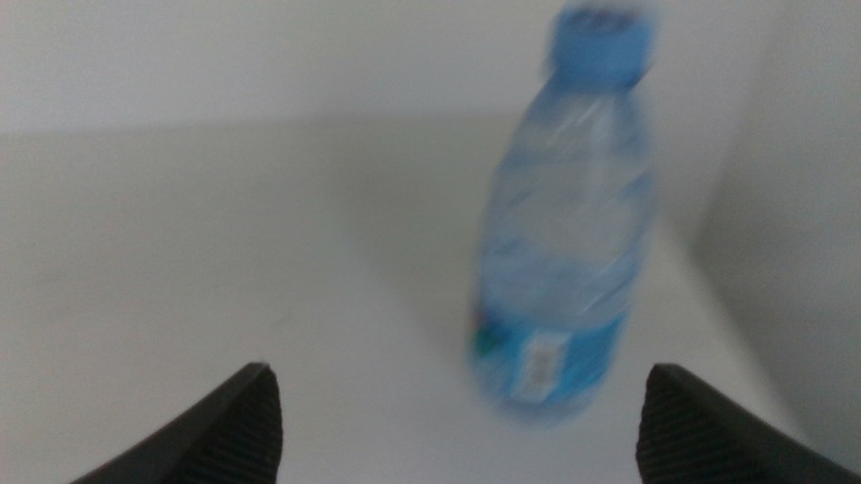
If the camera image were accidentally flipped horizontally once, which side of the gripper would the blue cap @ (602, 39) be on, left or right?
Left
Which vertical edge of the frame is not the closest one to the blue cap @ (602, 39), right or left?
Left
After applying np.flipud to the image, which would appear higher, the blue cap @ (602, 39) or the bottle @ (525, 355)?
The bottle
